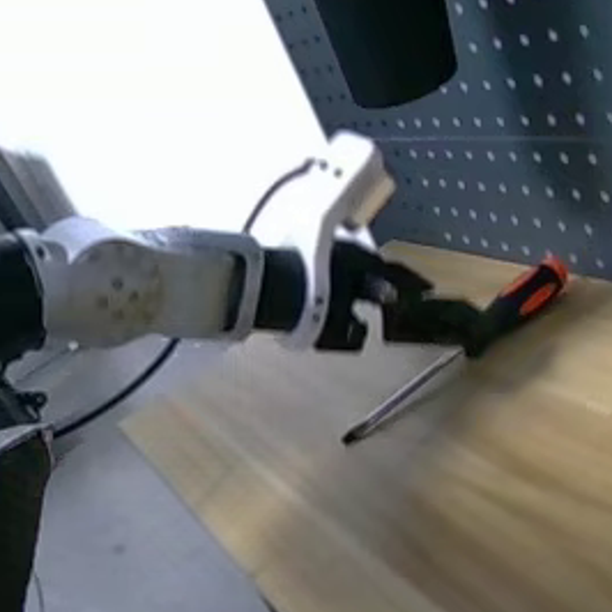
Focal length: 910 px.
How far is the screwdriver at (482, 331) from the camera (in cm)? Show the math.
Physical span: about 18.3 cm
Edges: (343, 443), (564, 266)
Span in the image = sqrt((564 - 343)^2 + (443 - 266)^2) = 283 px
Distance = focal length * physical span / span in the image = 910 * 18.3 / 283 = 58.8 cm
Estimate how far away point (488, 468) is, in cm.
47.6
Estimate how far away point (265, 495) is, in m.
0.563
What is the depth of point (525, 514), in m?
0.432
